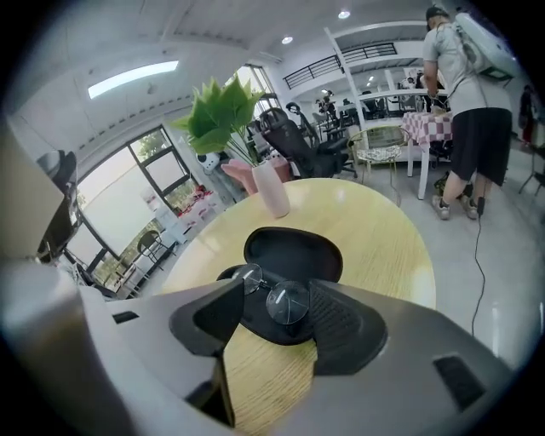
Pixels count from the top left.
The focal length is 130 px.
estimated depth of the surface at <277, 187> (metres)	0.27
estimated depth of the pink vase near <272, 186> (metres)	0.26
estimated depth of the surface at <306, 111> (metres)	5.85
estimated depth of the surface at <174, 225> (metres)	2.25
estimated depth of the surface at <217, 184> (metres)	2.75
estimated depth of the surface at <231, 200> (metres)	3.01
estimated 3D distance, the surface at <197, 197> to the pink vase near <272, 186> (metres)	3.24
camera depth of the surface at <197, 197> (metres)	2.90
